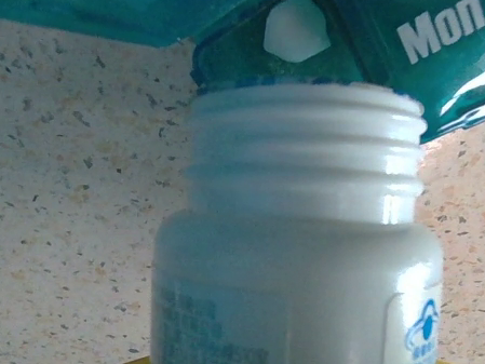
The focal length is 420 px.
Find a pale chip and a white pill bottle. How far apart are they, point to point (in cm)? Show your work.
Pale chip: at (297, 27), depth ≈ 6.8 cm
White pill bottle: at (298, 285), depth ≈ 5.0 cm
Difference in the image plane ≈ 3.9 cm
Depth difference = 6.8 - 5.0 = 1.8 cm
Distance = √(difference in the image plane² + depth difference²) = √(3.9² + 1.8²) = 4.3 cm
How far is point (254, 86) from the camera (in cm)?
5.0
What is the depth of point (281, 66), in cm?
7.3
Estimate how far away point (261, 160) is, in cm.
5.2
